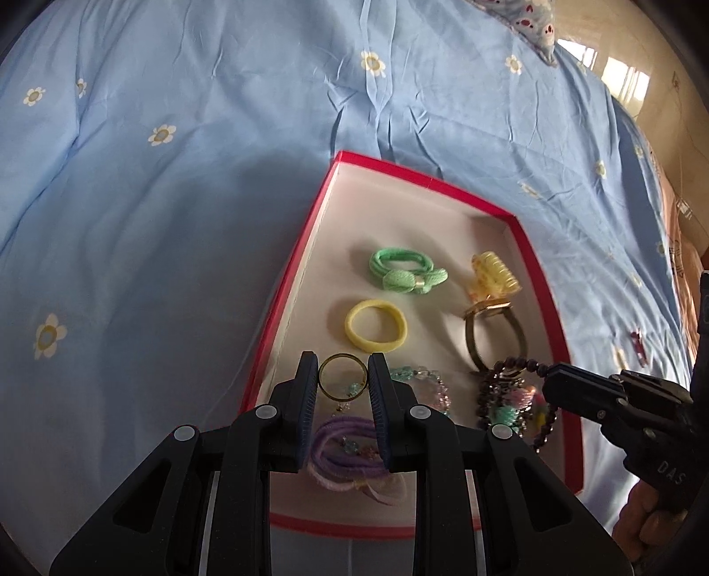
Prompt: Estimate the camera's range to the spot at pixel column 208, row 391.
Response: 12.9cm

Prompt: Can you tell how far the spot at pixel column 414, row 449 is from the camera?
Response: 6.6cm

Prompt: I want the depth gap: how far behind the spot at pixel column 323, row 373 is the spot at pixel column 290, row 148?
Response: 17.3cm

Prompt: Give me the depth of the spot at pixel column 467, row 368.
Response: 15.8cm

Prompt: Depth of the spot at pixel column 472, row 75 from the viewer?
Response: 33.2cm

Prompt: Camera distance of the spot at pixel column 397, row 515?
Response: 9.9cm

